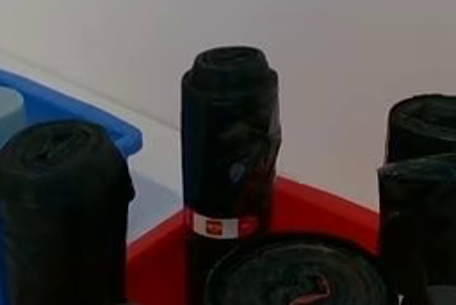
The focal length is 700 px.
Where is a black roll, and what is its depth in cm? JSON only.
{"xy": [228, 107], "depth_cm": 27.5}
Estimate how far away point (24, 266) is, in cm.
20.8
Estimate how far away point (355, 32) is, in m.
0.439
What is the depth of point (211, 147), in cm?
28.2
